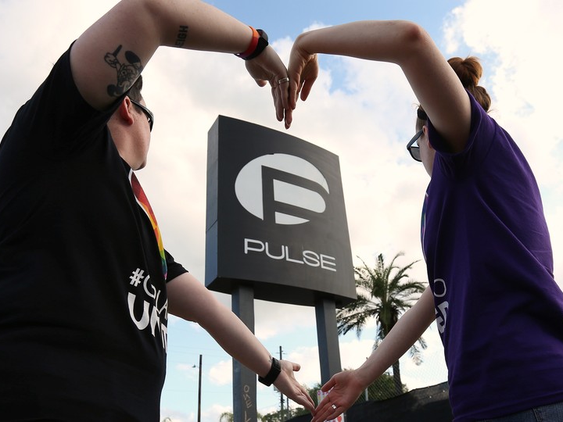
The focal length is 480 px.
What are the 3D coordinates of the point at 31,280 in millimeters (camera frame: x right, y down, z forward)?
(-513, 142, 1005)

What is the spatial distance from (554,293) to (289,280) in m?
9.90

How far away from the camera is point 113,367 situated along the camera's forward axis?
1029 mm

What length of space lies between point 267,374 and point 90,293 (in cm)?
106

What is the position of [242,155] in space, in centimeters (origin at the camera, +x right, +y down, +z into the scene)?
(-94, -136, 1181)

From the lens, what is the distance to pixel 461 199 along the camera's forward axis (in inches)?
55.6

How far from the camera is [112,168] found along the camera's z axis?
1.20 metres

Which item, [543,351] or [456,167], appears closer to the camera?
[543,351]

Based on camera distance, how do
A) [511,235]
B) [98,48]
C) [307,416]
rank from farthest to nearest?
[307,416] → [511,235] → [98,48]

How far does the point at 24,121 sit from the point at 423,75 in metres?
1.00

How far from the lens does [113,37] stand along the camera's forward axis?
42.4 inches

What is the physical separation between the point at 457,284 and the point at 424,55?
0.66 meters

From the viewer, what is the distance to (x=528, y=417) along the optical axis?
3.73 ft

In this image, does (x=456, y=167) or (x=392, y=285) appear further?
(x=392, y=285)

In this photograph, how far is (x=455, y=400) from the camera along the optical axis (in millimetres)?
1337

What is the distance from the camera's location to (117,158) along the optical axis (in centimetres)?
123

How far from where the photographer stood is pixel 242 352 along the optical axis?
188 centimetres

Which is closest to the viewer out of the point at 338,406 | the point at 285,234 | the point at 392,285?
the point at 338,406

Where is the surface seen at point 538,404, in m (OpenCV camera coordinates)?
(0.61, 0.46, 1.13)

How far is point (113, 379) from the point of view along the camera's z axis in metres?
1.02

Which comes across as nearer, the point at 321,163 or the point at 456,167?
the point at 456,167

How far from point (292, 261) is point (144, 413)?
10356mm

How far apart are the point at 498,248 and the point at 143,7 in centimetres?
110
